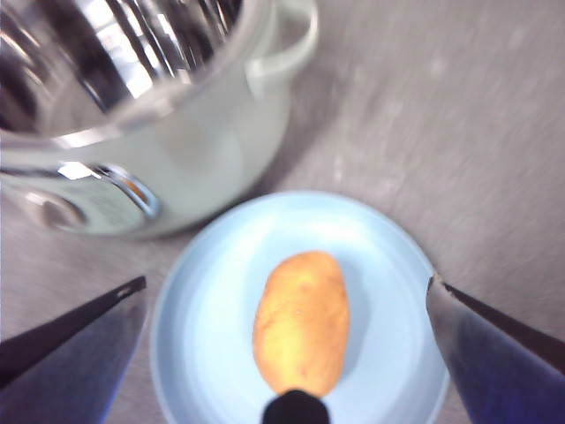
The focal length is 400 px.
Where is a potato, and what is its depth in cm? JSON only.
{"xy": [301, 330], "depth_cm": 23.1}
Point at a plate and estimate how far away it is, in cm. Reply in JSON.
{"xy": [207, 377], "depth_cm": 27.7}
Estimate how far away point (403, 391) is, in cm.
26.0
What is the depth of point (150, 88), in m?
0.39
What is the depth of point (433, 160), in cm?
34.4
